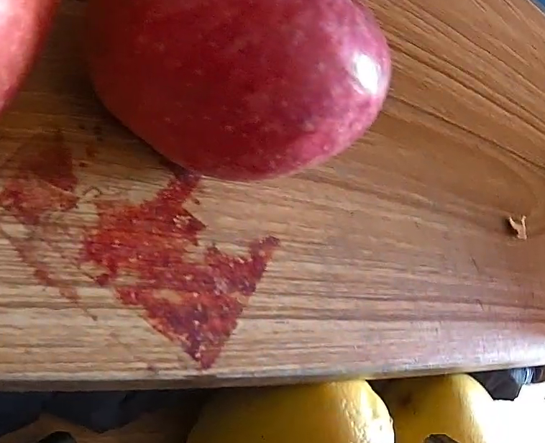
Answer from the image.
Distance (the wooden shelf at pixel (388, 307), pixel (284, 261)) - 36 mm
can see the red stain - yep
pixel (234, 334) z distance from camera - 114 mm
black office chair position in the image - not found
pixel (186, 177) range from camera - 125 mm
